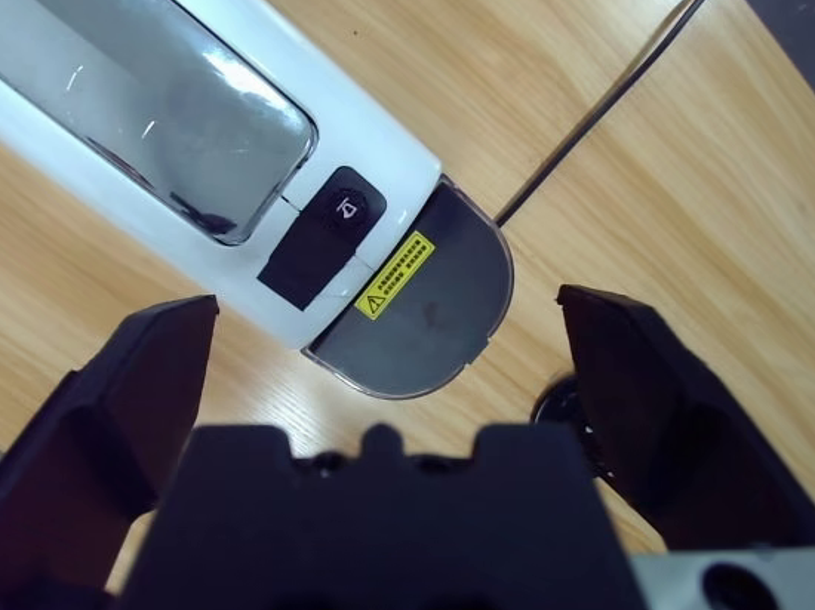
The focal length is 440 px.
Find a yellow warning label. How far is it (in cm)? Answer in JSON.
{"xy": [418, 247], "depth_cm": 20.1}
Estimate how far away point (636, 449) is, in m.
0.085
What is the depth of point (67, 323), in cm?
35.3
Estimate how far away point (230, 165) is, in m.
0.136
